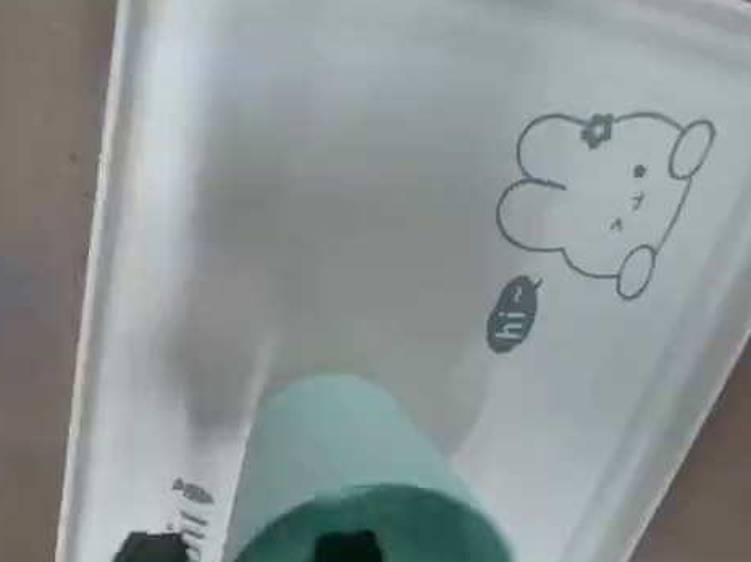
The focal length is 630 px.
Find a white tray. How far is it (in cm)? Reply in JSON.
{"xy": [344, 152], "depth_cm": 19.0}
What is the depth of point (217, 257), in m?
0.199
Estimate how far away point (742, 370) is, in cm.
23.4
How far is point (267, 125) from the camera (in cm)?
18.5
